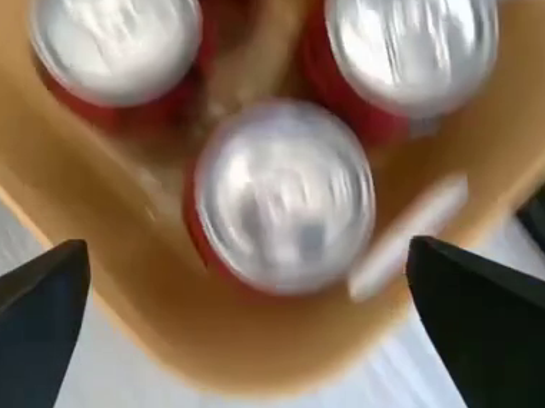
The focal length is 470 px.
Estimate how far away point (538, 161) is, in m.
0.157
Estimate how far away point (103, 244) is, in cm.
19.0
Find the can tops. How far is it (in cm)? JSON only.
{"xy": [279, 195], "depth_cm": 15.2}
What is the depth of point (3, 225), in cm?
28.3
